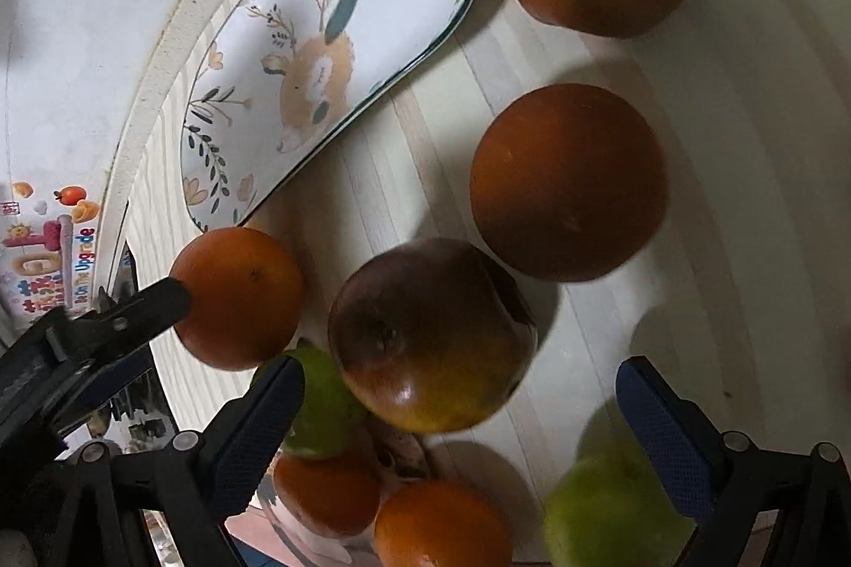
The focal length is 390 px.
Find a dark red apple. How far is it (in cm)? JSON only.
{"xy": [431, 334], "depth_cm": 10.0}
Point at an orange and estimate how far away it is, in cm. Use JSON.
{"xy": [239, 297], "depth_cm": 15.2}
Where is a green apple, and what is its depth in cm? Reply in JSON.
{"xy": [611, 524], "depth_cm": 8.4}
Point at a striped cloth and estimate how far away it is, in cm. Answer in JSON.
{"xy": [742, 76], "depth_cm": 9.3}
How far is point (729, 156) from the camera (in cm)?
10.0
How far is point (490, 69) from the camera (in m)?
0.139
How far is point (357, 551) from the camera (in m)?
0.210
